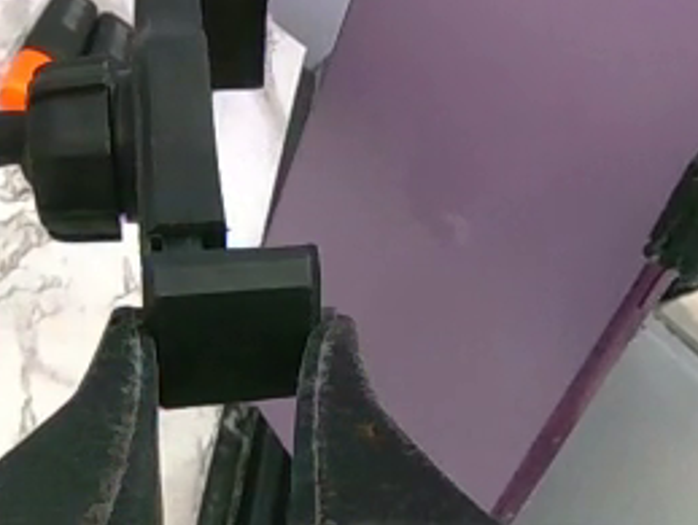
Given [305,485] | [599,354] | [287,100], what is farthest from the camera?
[287,100]

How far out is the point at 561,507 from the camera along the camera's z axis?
611mm

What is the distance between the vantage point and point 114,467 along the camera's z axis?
0.298 ft

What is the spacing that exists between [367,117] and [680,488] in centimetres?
63.2

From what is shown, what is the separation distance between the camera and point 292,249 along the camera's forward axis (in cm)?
13.4

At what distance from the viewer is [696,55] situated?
12.7 centimetres

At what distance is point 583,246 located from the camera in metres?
0.145

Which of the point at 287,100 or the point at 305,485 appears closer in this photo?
the point at 305,485

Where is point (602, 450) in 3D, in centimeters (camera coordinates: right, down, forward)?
(15.9, 11.8, 68.4)

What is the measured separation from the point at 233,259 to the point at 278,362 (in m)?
0.015

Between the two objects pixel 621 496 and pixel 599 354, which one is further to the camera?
pixel 621 496

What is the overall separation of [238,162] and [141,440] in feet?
1.581

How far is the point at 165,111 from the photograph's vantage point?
0.483 feet

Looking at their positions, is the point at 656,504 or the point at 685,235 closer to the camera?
the point at 685,235

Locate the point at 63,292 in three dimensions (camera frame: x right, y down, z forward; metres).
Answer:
(-0.117, 0.012, 0.428)

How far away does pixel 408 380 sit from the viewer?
17.9 centimetres

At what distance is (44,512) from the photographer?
80mm

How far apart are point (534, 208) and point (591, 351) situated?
21 mm

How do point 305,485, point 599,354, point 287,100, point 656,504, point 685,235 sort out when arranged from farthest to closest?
point 656,504 → point 287,100 → point 599,354 → point 685,235 → point 305,485

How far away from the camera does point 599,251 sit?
143mm

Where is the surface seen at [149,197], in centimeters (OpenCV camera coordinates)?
(-2.7, -0.9, 13.9)

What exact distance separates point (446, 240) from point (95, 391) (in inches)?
2.79
